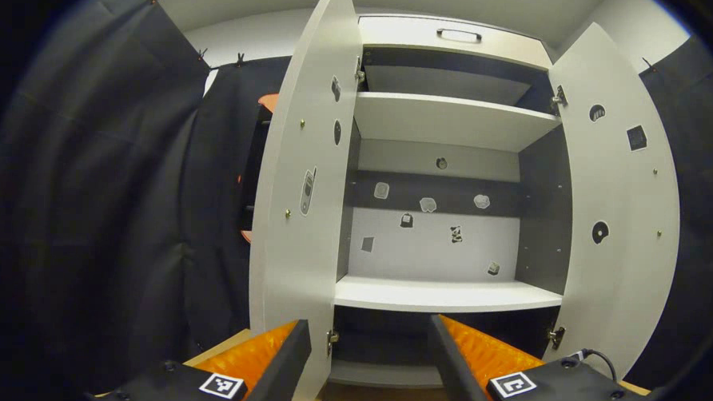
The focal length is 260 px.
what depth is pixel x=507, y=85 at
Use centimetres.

60 cm

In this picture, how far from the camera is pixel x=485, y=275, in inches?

26 in

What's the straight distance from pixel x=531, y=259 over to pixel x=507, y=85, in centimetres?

58 cm

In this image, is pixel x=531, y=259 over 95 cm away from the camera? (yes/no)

no

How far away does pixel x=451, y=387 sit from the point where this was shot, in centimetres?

8 cm

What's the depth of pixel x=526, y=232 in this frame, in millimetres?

582 mm

